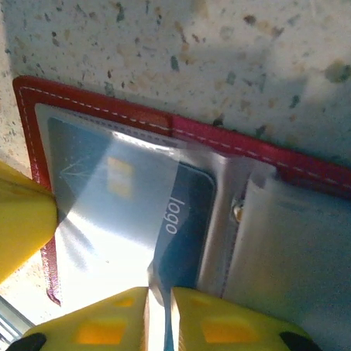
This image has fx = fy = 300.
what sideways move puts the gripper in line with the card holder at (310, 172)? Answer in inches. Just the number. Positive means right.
+1.1
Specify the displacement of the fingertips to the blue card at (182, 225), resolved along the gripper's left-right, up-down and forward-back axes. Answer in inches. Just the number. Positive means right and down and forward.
+0.2, -1.2, -0.1
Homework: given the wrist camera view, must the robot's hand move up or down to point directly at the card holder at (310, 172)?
up
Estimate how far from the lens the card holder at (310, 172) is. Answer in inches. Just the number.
2.2
